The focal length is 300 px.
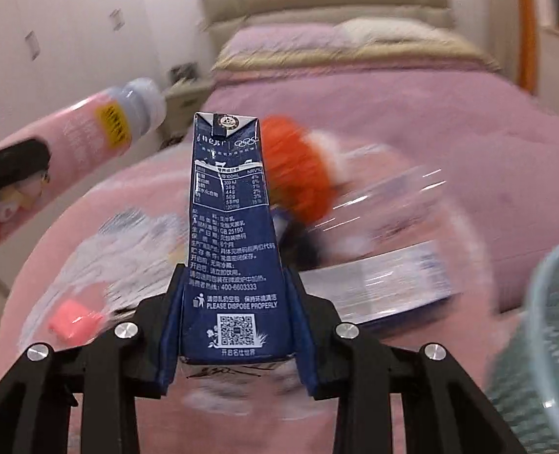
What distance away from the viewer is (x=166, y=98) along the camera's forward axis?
1.953 metres

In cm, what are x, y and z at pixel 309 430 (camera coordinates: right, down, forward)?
(2.5, 13.8, 17.0)

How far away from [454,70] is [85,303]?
1894 millimetres

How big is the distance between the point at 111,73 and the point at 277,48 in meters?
1.035

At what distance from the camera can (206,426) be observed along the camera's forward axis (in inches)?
6.98

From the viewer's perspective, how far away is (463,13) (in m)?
1.676

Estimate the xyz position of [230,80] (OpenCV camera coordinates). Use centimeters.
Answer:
(-24.3, -77.9, 145.2)

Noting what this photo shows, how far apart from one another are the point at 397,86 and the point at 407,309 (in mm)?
1270

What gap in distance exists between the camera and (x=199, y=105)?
1.988m

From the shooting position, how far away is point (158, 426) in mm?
177

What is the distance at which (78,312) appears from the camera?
0.238m

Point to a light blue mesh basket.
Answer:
[551, 349]

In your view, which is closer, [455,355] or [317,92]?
[455,355]

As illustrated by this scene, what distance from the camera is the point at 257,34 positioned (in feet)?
5.024

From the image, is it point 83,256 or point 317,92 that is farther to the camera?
point 317,92

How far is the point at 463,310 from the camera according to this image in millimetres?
212

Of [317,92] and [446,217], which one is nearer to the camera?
[446,217]

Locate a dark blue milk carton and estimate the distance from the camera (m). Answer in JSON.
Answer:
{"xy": [232, 245], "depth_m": 0.113}

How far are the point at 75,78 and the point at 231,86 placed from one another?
2.784 ft
